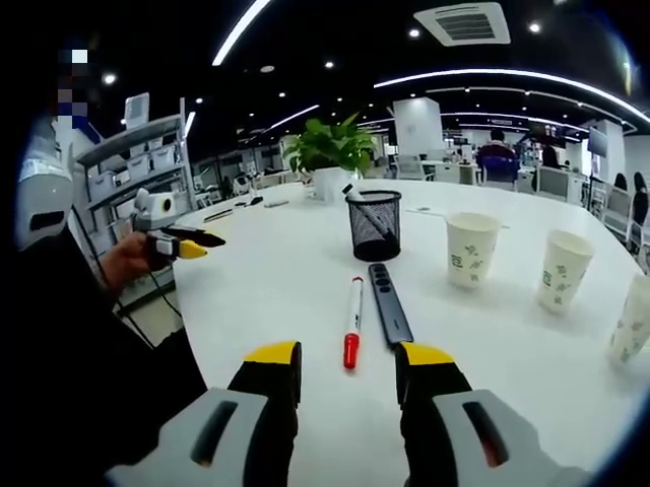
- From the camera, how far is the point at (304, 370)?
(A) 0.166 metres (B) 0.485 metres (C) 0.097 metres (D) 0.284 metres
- (A) 0.166 metres
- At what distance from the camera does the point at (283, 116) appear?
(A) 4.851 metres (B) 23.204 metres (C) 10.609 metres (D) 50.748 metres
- (A) 4.851 metres
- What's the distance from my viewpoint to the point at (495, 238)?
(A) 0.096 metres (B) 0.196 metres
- (B) 0.196 metres
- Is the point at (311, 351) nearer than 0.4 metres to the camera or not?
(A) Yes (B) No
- (A) Yes
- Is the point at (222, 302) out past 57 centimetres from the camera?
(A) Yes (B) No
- (B) No
